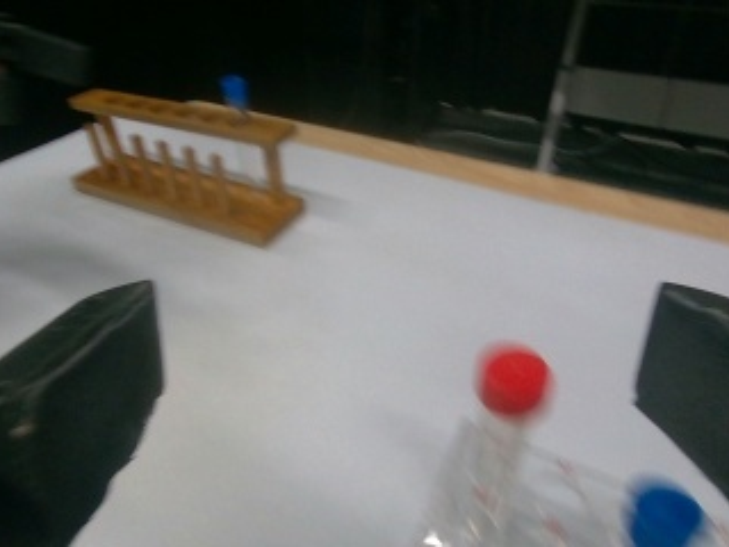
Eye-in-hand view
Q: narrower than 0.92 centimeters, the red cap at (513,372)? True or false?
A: False
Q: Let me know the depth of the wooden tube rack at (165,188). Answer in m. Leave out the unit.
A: 0.473
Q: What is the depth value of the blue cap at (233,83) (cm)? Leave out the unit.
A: 39.0
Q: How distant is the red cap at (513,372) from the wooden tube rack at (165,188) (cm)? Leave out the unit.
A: 41.2
